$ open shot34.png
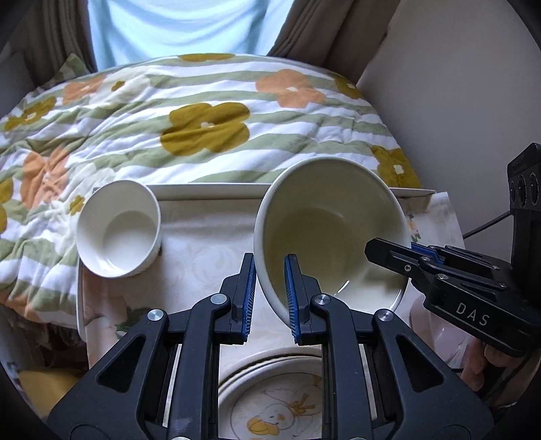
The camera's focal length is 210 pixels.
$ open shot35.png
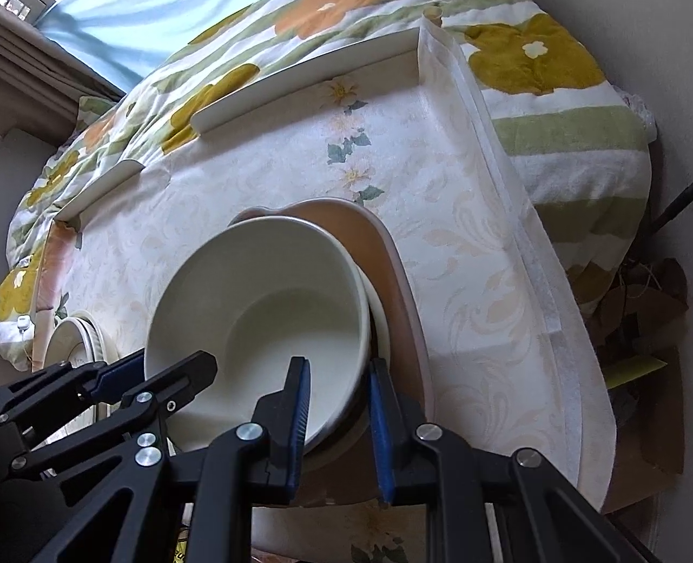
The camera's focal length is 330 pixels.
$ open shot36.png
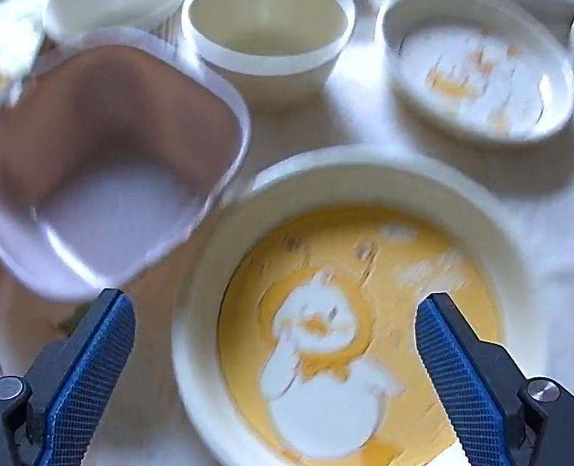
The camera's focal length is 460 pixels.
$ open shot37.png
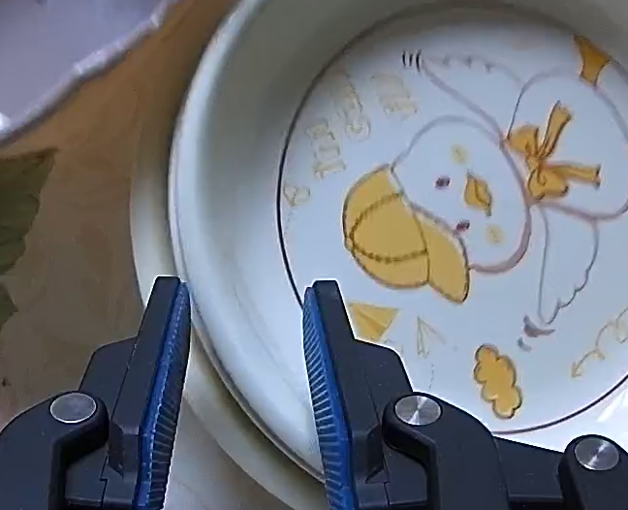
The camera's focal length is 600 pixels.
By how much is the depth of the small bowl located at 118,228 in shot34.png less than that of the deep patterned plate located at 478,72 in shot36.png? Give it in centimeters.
12.1 cm
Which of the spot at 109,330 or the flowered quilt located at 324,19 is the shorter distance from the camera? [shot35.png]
the spot at 109,330
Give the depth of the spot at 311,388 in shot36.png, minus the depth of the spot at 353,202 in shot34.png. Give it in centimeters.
7.5 cm
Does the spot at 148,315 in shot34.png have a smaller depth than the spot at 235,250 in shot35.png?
yes
